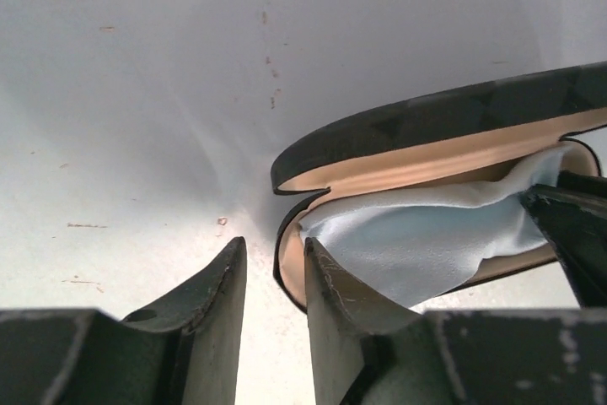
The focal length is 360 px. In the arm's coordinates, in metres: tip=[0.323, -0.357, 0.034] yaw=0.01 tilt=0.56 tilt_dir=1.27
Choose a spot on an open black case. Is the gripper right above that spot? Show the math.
Open black case: pixel (442, 118)
Going straight down, the gripper lands at: (266, 226)
Gap right in the picture ~ 0.037 m
Gap up in the picture ~ 0.057 m
Picture right, in the arm's axes = (cos(yaw), sin(yaw)) = (cos(0.01), sin(0.01)) = (1.000, 0.010)
Picture up, in the arm's axes = (-sin(yaw), cos(yaw)) = (-0.010, 1.000)
Move = gap right * picture right + gap up * picture up = 0.037 * (1.000, 0.010) + 0.057 * (-0.010, 1.000) = (0.036, 0.057) m
Target = tip + move = (0.323, -0.357) + (0.036, 0.057) = (0.359, -0.300) m
Distance to move = sqrt(0.036**2 + 0.057**2) = 0.067 m
Lined up (within 0.02 m)? 0.067 >= 0.02, so no
